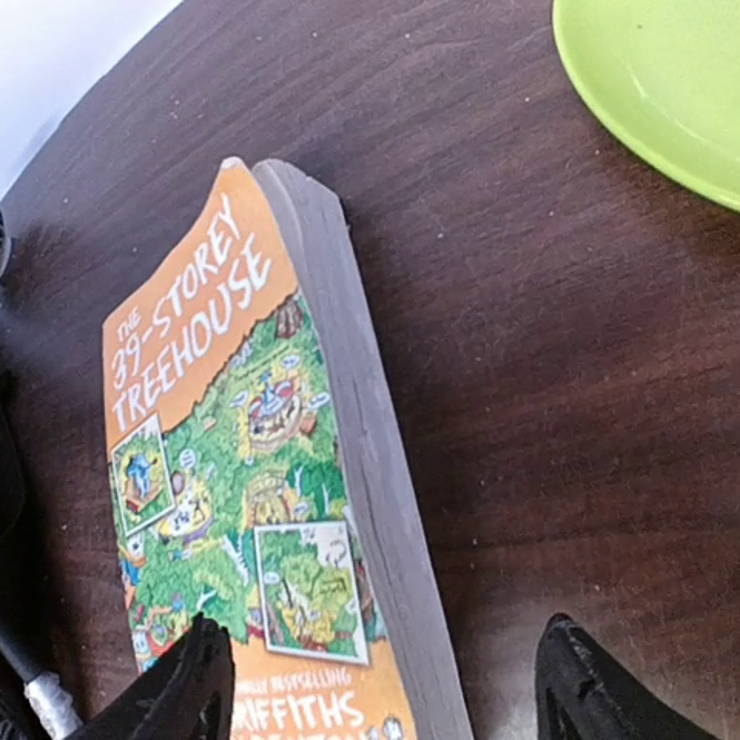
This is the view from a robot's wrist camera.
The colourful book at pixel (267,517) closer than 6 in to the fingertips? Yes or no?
Yes
